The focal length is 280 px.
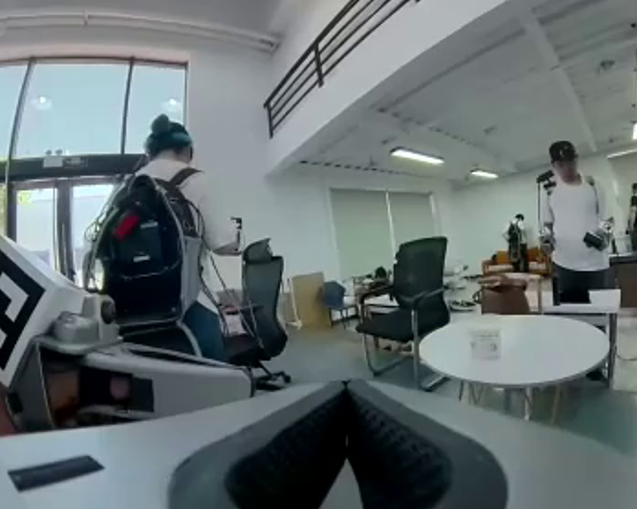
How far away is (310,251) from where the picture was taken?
4.784 metres

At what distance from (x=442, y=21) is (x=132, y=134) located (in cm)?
426.8

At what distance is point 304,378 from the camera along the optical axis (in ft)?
7.328

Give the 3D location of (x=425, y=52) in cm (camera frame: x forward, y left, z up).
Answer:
(168.5, -77.4, 152.3)

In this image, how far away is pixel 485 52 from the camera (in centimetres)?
191.1

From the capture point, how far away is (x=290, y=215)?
4635 mm

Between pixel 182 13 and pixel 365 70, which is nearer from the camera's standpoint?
pixel 365 70

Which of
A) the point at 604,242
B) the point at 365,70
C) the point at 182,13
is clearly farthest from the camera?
the point at 182,13

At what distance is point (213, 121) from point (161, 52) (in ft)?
4.992

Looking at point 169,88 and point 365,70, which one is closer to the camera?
point 365,70

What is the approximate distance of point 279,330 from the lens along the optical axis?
190.2 centimetres

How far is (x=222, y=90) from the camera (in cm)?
413.0

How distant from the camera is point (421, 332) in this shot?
1602 millimetres

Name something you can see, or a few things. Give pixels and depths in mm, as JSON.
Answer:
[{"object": "container", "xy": [485, 343], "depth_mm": 555}, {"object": "person", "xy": [577, 229], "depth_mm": 1390}]

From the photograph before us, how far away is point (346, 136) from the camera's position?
374.7 centimetres

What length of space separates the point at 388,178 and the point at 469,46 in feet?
13.087

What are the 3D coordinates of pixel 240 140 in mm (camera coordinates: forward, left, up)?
(4266, 1292, 1850)

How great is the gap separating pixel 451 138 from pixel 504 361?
4413 mm
